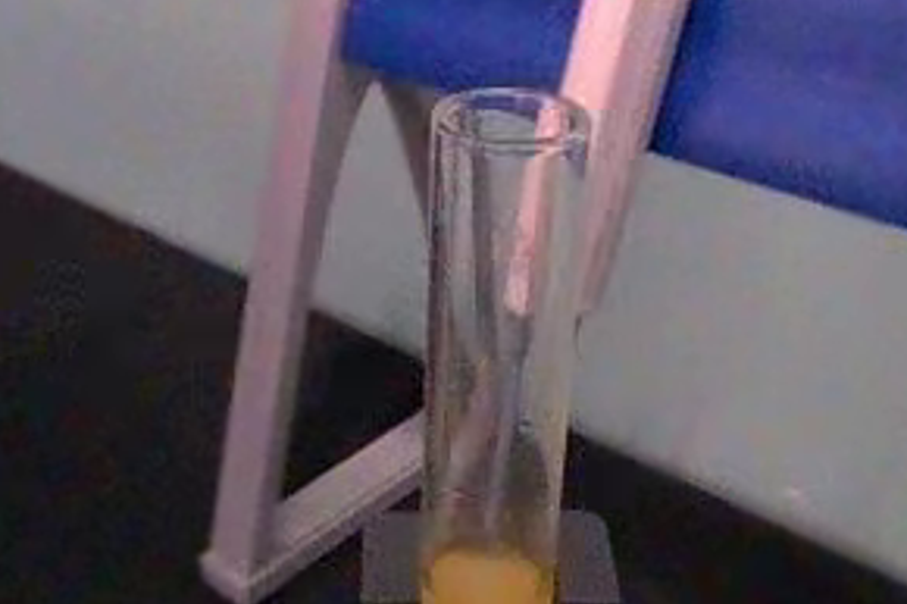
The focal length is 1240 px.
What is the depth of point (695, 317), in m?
0.510
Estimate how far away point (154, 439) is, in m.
0.555
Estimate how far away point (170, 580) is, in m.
0.473
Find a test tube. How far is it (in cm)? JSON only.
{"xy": [508, 161], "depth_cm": 11.7}
